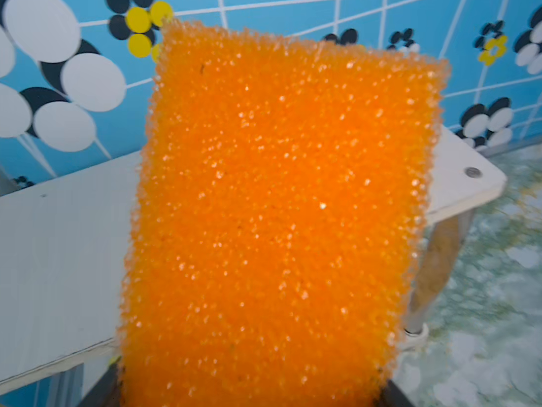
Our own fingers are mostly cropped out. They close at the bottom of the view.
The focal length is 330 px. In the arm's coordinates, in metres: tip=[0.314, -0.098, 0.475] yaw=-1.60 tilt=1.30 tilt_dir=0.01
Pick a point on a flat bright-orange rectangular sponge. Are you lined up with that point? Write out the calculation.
Flat bright-orange rectangular sponge: pixel (276, 239)
Spot straight below the gripper: (240, 371)
Error right in the image ≈ 0.015 m
Error up in the image ≈ 0.009 m
Image right, in the arm's axes = (cos(yaw), sin(yaw)) = (cos(-1.60), sin(-1.60)) = (-0.029, -1.000)
Image up, in the arm's axes = (-sin(yaw), cos(yaw)) = (1.000, -0.029)
Move = error right · image right + error up · image up = 0.015 · (-0.029, -1.000) + 0.009 · (1.000, -0.029) = (0.009, -0.015) m
Target = tip + move = (0.314, -0.098) + (0.009, -0.015) = (0.323, -0.113) m
Length of the move = √(0.009² + (-0.015)²) = 0.017 m
Lined up (within 0.02 m)? 0.017 < 0.02, so yes
